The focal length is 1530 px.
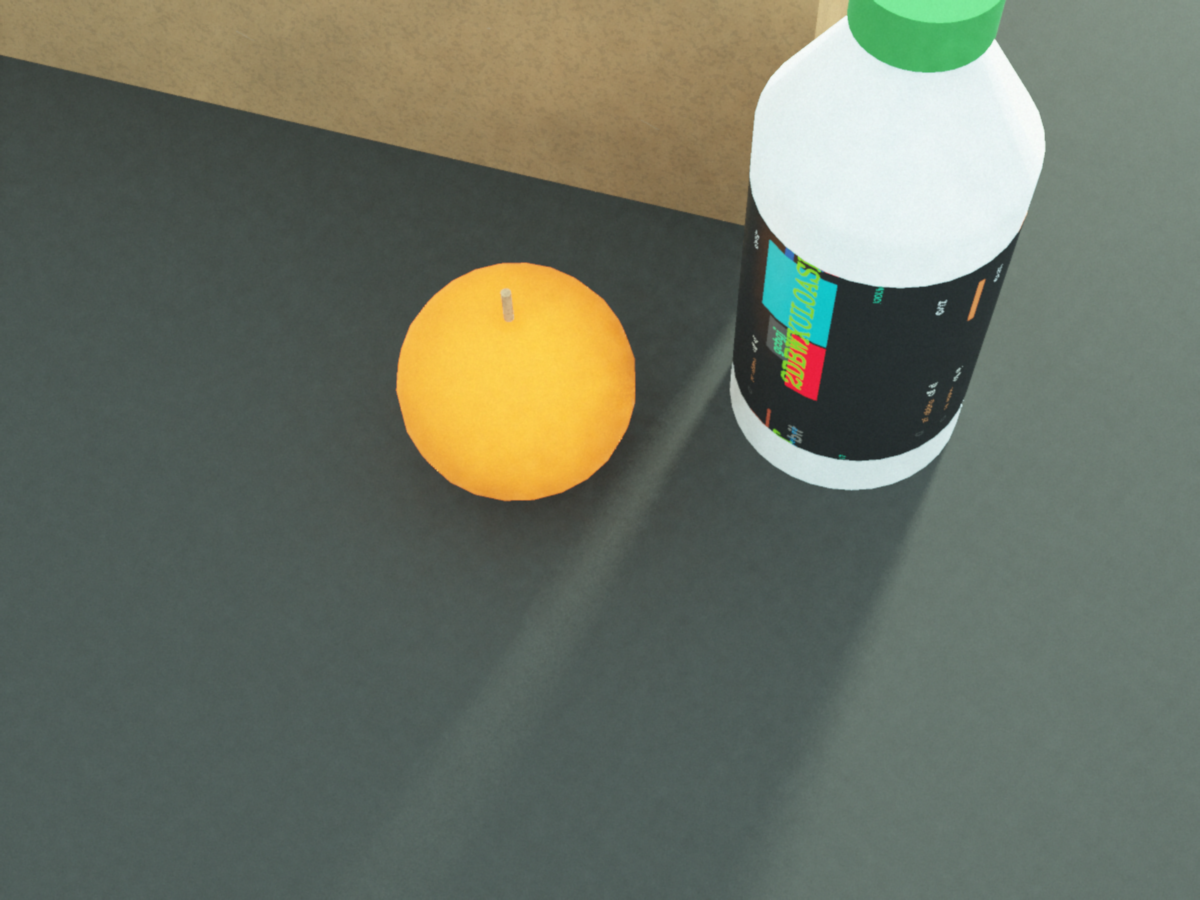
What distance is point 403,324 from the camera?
1.436 ft

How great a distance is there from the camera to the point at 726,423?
1.372ft

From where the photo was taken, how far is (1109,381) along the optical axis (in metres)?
0.422

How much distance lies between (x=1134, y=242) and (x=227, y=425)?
10.48 inches

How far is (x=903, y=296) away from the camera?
0.333 meters

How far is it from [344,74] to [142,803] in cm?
21.7

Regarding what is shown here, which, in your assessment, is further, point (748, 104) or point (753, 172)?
point (748, 104)

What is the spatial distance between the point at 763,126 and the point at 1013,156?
53 mm

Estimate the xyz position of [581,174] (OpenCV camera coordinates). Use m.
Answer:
(-0.006, -0.082, 0.457)

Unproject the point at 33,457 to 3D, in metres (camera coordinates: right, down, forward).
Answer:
(-0.155, 0.002, 0.418)

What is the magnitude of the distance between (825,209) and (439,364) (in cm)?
10.3

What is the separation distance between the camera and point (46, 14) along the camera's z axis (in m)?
0.472

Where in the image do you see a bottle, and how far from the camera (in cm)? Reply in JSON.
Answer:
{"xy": [878, 237], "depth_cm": 31.8}

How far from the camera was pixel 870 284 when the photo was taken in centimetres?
33.1

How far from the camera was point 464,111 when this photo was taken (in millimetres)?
449

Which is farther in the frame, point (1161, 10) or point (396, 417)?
point (1161, 10)

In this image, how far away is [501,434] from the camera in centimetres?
36.6
